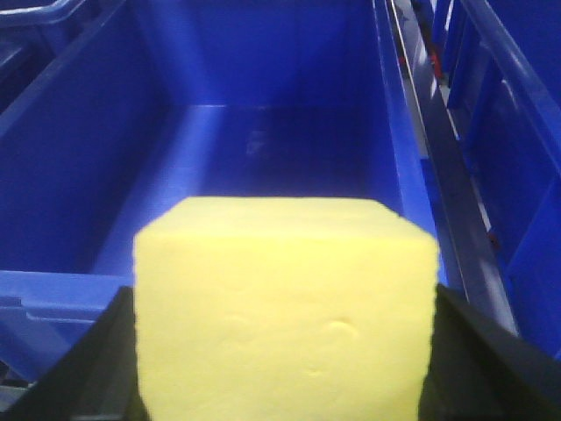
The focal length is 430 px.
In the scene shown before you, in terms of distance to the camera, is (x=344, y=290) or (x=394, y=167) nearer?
(x=344, y=290)

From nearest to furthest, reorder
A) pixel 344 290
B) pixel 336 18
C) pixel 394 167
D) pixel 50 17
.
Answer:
pixel 344 290 < pixel 394 167 < pixel 50 17 < pixel 336 18

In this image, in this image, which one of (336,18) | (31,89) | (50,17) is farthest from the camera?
(336,18)

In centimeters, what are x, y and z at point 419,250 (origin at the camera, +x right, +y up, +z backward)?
(2.4, -0.9, -7.5)

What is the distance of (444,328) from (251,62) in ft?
1.899

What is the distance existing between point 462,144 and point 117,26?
43.6 centimetres

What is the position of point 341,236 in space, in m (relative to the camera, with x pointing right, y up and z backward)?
(0.011, -0.007, -0.075)

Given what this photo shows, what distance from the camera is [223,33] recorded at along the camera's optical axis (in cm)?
59.4

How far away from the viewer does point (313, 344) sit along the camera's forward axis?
0.256 feet

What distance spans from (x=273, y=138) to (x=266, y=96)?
7.9 cm

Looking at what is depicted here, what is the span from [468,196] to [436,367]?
0.424 m

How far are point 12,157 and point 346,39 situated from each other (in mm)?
429

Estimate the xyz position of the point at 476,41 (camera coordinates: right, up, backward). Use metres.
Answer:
(0.218, 0.172, -0.486)

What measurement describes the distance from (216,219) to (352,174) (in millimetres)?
473

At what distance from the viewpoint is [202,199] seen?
10.5 cm

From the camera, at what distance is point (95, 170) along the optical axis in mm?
486

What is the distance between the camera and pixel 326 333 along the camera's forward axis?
0.255 ft

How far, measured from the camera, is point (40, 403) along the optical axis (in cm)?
6.6

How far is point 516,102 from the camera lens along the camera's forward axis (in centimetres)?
38.1

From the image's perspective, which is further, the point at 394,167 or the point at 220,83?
the point at 220,83

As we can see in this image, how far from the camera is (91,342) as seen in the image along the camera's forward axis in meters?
0.083

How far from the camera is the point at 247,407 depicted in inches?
3.17
